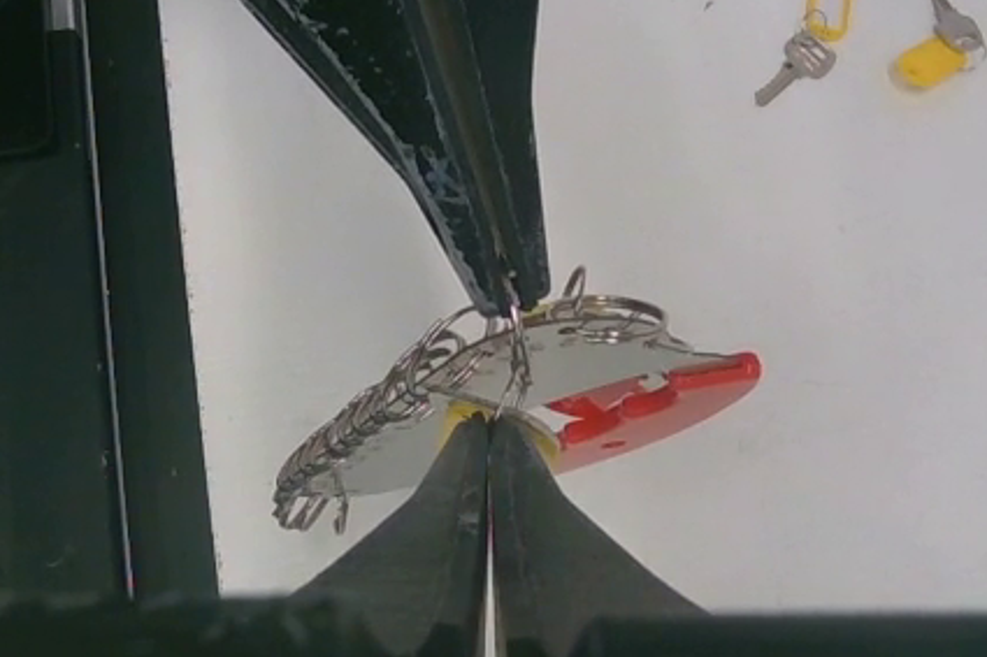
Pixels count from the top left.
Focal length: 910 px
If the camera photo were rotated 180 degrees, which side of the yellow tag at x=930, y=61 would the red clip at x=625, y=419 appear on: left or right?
right
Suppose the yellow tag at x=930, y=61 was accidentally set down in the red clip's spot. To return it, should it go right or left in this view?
right
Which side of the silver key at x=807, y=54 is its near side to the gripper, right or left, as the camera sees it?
left
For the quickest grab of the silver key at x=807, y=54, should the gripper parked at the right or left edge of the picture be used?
right
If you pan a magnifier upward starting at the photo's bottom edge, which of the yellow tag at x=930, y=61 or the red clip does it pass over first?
the red clip
